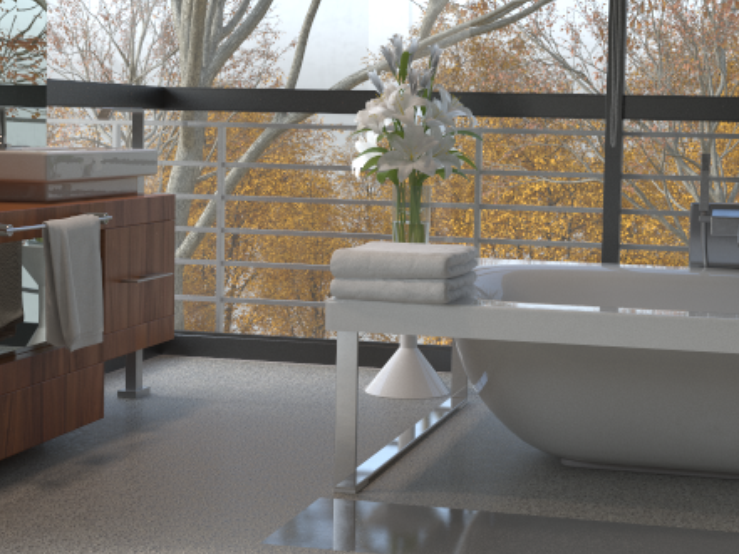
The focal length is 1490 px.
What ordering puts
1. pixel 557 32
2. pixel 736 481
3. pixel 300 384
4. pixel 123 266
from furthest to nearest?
pixel 557 32, pixel 300 384, pixel 123 266, pixel 736 481

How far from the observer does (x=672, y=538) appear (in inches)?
137

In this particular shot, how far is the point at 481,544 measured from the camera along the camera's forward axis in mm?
3411

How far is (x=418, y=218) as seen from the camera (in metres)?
5.20

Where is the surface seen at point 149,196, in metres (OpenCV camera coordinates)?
(-0.70, -0.26, 4.76)

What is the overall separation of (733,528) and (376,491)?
0.92 m

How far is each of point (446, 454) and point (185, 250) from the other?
49.1 feet

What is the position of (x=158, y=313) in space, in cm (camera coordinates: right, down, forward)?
(-68, 12, 486)

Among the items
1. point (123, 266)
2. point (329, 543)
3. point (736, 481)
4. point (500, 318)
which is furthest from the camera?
point (123, 266)

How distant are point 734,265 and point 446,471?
137cm

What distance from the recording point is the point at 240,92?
5882mm

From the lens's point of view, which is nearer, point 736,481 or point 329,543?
point 329,543

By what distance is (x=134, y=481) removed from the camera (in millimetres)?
3979

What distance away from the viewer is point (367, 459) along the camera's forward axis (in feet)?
14.0

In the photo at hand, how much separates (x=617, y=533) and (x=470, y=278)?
2.60 feet

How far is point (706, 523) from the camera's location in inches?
142

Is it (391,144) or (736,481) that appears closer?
(736,481)

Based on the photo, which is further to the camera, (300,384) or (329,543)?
(300,384)

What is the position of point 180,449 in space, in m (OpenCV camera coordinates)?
(-0.55, 0.50, 4.36)

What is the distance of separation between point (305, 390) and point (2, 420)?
5.08 ft

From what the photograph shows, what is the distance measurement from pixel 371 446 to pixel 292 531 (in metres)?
0.95

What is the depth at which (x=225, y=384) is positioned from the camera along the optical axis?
5435mm

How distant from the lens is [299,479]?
4.01 m
